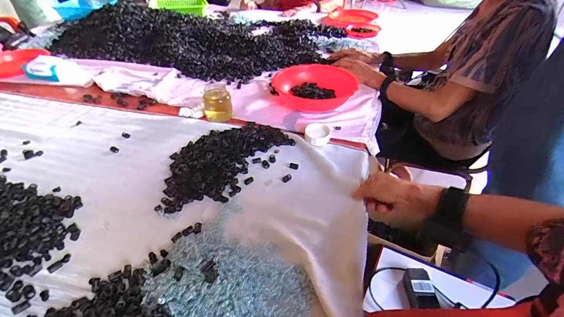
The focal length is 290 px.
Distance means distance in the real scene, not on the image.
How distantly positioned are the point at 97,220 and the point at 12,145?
392mm

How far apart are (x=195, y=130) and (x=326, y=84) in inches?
17.15

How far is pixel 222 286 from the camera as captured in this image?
413 millimetres

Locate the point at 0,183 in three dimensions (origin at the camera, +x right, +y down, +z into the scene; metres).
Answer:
(-0.581, 0.052, 0.601)

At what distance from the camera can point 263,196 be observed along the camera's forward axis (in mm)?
581

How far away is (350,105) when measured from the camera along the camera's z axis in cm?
87.7

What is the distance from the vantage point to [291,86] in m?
0.889

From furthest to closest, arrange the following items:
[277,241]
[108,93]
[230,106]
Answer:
[108,93], [230,106], [277,241]

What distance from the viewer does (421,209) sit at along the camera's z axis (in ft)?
1.574

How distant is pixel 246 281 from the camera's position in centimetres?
42.7

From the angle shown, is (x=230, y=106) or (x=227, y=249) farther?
(x=230, y=106)

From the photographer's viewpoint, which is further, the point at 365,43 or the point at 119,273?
the point at 365,43

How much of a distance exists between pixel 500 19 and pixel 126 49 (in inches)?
47.76

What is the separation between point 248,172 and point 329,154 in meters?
0.195

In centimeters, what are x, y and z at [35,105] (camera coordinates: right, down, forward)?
(-72.8, -15.8, 86.1)

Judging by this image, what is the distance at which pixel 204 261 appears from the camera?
1.456ft

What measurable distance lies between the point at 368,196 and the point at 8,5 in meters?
2.666

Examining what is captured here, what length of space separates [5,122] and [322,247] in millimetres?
907

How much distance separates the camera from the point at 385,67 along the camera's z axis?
1.100 m

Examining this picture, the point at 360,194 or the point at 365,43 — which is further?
the point at 365,43

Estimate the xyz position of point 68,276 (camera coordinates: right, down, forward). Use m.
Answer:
(-0.329, 0.182, 0.449)

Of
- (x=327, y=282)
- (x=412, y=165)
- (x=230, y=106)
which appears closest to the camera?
(x=327, y=282)

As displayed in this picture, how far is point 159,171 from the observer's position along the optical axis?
2.097ft
